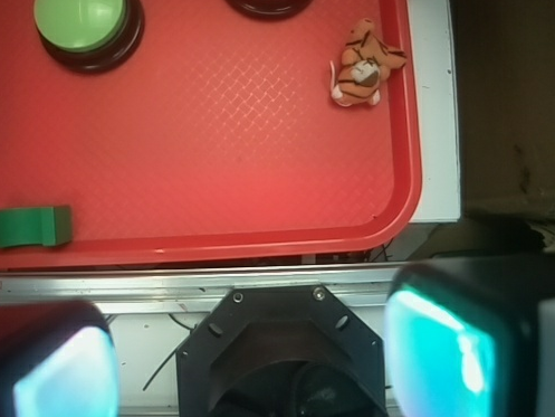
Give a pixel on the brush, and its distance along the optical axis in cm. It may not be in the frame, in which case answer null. null
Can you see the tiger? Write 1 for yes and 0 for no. 1
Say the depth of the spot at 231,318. 25.9 cm.
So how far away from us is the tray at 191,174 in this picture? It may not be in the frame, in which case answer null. 30.0 cm.
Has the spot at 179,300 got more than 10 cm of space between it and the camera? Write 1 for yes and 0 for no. 1
